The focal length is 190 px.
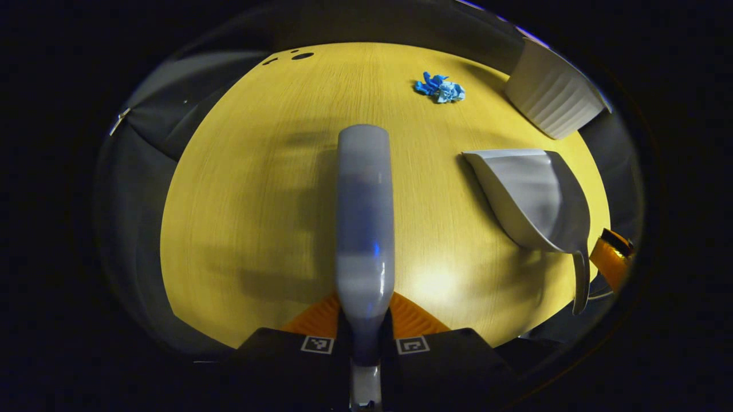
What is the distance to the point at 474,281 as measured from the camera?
140mm

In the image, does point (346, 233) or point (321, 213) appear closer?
point (346, 233)

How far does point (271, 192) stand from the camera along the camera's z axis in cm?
15.9

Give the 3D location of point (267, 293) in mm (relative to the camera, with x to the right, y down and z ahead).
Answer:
(-88, 87, 131)

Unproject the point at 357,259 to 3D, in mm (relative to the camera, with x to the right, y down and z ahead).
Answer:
(-4, 31, 95)

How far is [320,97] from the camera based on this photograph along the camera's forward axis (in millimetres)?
200

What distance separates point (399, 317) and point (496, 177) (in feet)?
0.489

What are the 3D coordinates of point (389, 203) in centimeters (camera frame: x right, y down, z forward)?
(1.4, -0.4, 10.9)

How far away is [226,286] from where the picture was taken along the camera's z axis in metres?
0.129

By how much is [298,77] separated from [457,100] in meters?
0.264

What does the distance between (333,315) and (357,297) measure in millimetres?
26

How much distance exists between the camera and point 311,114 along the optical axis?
19.0 cm

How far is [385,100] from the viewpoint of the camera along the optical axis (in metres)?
0.199

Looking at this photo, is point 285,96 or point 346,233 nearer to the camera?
point 346,233

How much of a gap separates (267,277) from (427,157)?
20.4cm

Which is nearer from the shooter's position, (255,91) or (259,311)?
(259,311)

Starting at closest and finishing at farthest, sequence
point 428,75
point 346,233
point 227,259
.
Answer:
point 346,233 < point 227,259 < point 428,75

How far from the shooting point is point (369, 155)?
11.2 cm

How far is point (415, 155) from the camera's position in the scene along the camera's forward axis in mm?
175

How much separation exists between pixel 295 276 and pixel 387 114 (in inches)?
8.57

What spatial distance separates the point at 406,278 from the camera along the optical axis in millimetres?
142

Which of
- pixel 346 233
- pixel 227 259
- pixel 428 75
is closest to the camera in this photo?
pixel 346 233

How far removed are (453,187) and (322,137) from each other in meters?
0.148
